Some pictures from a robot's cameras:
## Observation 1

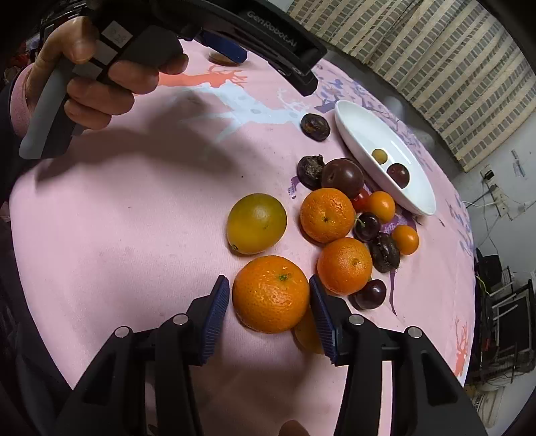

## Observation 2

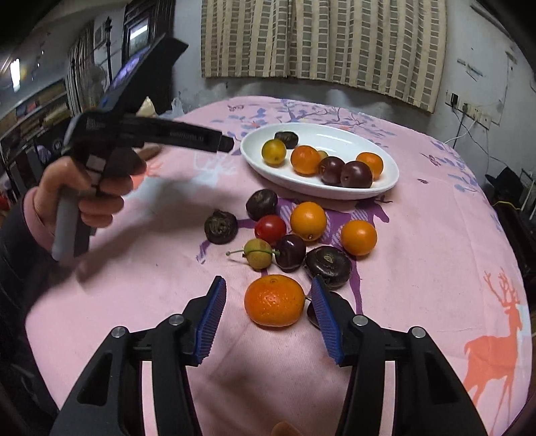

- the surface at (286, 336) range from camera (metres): 0.14
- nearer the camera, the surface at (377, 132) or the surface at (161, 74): surface at (161, 74)
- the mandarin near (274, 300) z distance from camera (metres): 0.13
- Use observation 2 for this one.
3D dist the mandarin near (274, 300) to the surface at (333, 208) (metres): 0.15
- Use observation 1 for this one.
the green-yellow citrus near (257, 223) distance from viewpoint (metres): 0.12
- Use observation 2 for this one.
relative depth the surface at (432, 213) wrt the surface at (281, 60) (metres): -0.53
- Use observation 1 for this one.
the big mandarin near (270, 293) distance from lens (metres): 0.10
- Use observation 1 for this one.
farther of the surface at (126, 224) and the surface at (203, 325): surface at (126, 224)
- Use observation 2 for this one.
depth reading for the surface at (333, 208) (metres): 0.24
